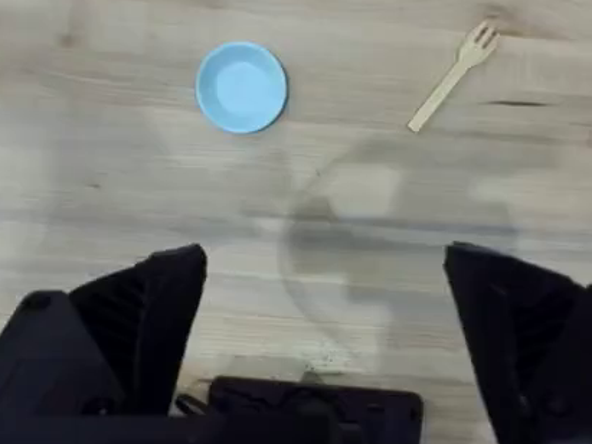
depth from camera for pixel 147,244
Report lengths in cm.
The depth is 49.2cm.
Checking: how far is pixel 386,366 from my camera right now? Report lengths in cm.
Approximately 49.3cm.
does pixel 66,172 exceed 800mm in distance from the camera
nope
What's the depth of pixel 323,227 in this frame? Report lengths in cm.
Its depth is about 48.2cm.
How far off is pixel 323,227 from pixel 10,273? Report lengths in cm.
Roughly 29.2cm in a straight line.
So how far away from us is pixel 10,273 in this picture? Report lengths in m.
It's 0.501m away.
